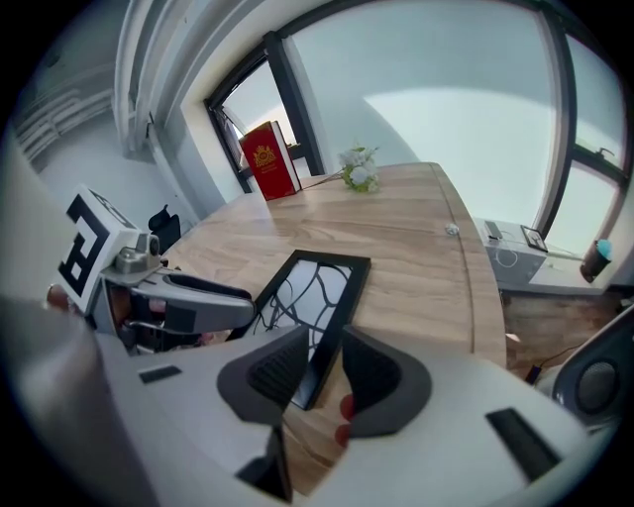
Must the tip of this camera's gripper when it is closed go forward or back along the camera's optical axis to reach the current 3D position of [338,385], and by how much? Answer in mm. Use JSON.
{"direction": "back", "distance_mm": 19}

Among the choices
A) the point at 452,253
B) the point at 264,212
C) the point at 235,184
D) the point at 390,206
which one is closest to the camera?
the point at 452,253

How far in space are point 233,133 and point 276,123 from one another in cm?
129.2

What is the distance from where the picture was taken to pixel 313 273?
0.175m

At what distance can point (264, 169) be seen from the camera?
1.640ft

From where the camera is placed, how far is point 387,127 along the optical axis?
27.11 inches

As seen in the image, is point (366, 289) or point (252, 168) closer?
point (366, 289)

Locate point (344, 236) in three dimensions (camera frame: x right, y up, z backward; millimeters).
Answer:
(37, 25, -234)

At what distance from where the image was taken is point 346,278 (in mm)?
155

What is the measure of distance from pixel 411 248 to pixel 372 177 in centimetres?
23.7

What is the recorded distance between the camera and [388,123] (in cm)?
67.0

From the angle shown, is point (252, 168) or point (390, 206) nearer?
point (390, 206)

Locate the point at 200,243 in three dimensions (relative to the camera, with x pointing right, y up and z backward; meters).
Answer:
(-0.463, 0.035, -0.482)

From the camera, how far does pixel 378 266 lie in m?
0.167

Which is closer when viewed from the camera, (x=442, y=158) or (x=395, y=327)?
(x=395, y=327)

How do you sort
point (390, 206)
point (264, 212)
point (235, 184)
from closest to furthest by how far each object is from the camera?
point (390, 206)
point (264, 212)
point (235, 184)

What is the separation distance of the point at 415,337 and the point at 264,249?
26.9cm

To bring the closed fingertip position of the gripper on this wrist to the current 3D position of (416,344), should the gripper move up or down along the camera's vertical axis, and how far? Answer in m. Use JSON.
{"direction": "down", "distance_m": 0.020}

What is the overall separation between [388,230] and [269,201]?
49.7 cm

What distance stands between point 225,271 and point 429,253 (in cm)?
33.9

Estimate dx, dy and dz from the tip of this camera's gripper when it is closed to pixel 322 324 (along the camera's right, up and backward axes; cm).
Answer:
(0.8, -1.1, -1.9)

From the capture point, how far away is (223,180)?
1.234 meters

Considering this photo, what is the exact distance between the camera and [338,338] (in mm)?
121

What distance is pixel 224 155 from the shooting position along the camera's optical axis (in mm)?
1178

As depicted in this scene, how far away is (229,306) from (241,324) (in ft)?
0.078

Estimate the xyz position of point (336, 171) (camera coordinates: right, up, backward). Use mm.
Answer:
(114, 601, -1033)

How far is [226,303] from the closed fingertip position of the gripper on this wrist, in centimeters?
7.2
